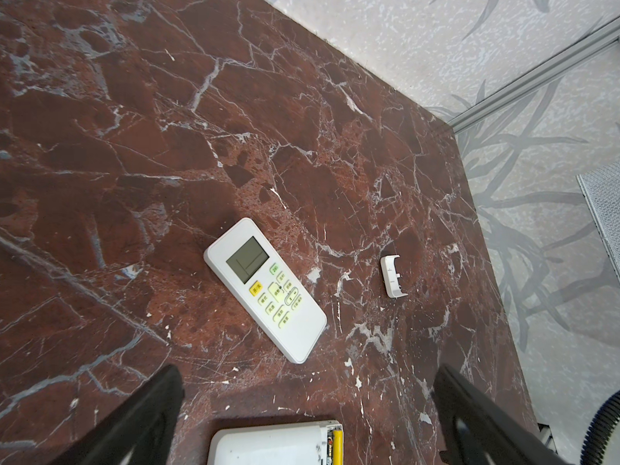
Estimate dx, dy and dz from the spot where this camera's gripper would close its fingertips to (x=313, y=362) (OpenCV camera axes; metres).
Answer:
(0.005, 0.073, 0.173)

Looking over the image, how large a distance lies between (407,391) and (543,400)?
0.506 m

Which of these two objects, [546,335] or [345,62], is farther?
[546,335]

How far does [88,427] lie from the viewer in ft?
0.522

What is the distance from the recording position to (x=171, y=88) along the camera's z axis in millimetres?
250

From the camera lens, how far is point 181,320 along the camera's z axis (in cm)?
20.5

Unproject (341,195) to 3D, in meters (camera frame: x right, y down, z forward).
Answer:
(0.043, -0.048, 0.363)

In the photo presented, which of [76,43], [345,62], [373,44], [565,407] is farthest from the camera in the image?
[565,407]

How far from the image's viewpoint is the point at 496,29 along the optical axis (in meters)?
0.516

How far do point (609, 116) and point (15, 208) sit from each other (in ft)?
3.015

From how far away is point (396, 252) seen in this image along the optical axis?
0.409 meters

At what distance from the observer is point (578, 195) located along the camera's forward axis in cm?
57.3

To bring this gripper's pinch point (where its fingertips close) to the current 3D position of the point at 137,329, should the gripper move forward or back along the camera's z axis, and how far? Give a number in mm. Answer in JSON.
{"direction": "forward", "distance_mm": 92}

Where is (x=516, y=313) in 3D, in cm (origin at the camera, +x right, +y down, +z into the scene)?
(50.6, 18.5, 64.2)

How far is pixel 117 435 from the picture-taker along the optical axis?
0.065 meters

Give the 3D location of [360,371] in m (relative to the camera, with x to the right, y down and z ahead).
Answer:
(0.058, 0.149, 0.301)

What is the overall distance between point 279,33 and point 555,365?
833 mm

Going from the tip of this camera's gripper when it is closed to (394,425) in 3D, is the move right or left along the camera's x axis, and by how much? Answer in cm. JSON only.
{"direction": "right", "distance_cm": 10.2}

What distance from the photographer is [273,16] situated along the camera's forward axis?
37.5cm

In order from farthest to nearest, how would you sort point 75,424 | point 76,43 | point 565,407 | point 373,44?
point 565,407, point 373,44, point 76,43, point 75,424

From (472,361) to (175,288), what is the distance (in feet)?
1.647

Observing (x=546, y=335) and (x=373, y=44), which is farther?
(x=546, y=335)

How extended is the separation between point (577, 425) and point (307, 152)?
0.773 meters

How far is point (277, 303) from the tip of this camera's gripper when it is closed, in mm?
150

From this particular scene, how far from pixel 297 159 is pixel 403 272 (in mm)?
231

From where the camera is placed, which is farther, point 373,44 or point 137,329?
point 373,44

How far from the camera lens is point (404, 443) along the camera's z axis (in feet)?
1.027
